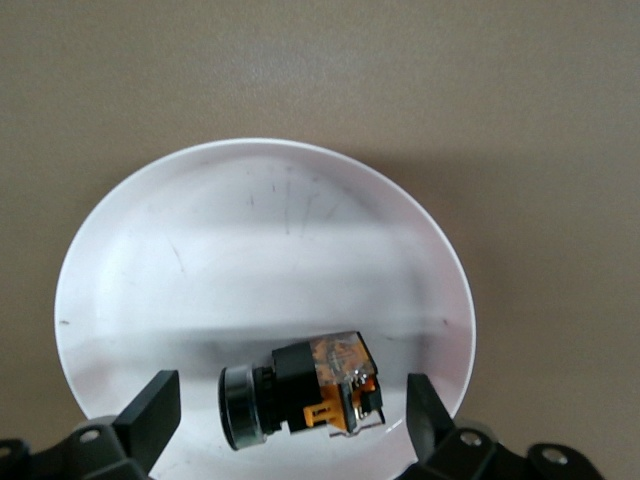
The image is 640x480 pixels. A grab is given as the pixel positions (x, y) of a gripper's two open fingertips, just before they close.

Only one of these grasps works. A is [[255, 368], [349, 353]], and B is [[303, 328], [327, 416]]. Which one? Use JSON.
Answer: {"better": "B", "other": "too_narrow"}

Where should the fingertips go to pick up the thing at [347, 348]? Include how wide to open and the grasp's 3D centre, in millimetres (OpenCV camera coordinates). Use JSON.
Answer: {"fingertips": [[215, 350], [386, 404]], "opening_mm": 87, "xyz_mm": [-10, 65, 184]}

